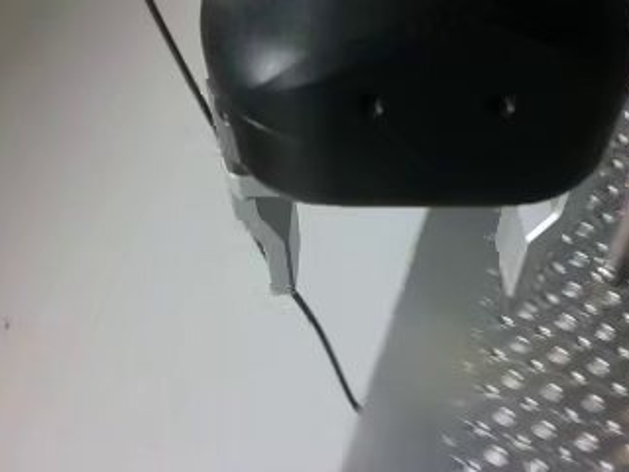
Does the point at [244, 437] fall at a range of less than 17cm from the camera? Return JSON.

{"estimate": false}

Straight-line distance, the point at [496, 427] to the point at [81, 325] in cm? Return JSON.

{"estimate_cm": 25.9}

quick check: the point at [81, 325] or the point at [590, 427] closer to cam? Return JSON.

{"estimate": "point at [590, 427]"}

Need the closer of the point at [496, 427] and the point at [435, 225] to the camera. Return JSON.

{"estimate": "point at [496, 427]"}

Depth check: which is nearer the camera, the point at [128, 32] or the point at [289, 362]? Return JSON.

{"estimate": "point at [289, 362]"}

